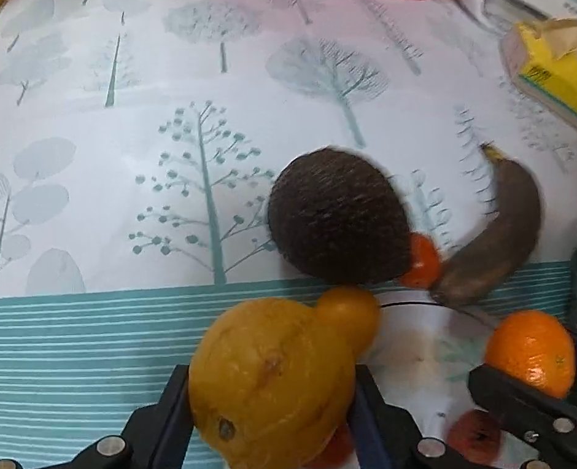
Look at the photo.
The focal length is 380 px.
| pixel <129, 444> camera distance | 2.8 inches. |
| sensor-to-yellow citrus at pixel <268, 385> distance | 3.4 inches. |
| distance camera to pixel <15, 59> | 9.4 inches. |
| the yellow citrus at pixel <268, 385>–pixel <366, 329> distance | 3.1 inches. |
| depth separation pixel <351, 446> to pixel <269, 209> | 1.3 inches. |
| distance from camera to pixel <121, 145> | 8.2 inches. |
